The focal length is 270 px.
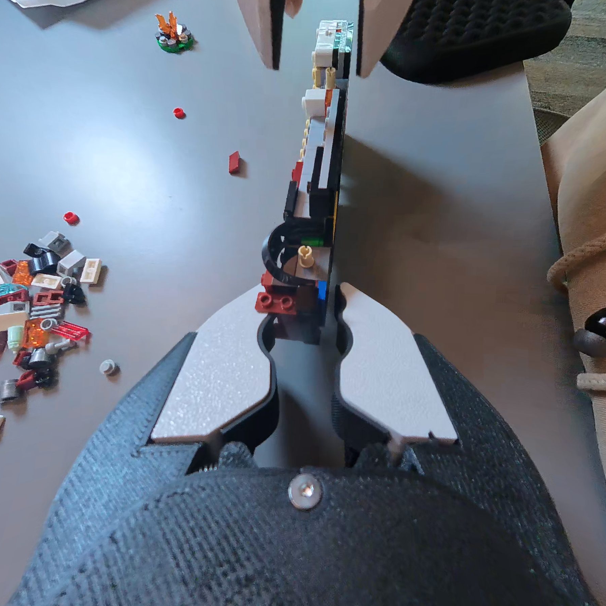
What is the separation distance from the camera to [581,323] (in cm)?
13.2

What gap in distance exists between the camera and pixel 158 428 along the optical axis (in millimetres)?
64

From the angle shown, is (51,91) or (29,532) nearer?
(29,532)

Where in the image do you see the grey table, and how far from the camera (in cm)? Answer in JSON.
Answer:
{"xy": [123, 155], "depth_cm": 21.3}

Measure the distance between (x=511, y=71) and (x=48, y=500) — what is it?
0.442 meters

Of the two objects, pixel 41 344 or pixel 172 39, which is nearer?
pixel 41 344

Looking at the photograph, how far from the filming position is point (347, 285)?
4.83 inches

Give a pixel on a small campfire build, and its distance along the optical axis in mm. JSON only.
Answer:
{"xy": [173, 36], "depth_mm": 252}

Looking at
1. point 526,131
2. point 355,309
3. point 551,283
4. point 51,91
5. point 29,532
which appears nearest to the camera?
point 355,309

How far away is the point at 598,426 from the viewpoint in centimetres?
12.2

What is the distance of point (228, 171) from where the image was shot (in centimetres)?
20.6

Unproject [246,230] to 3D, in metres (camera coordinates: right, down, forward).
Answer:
(-0.039, -0.050, 0.187)

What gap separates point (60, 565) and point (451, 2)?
1.351 feet

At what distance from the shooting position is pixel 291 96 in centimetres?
23.4

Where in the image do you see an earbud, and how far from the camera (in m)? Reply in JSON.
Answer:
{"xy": [601, 331], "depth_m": 0.111}

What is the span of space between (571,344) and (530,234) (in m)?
0.075

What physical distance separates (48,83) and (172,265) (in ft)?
0.747

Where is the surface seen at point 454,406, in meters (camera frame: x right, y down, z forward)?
(0.039, 0.027, 0.069)

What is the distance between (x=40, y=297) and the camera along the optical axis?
169mm

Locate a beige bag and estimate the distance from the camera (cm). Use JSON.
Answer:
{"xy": [597, 226], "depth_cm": 13.4}

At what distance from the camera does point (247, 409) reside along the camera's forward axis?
0.225ft
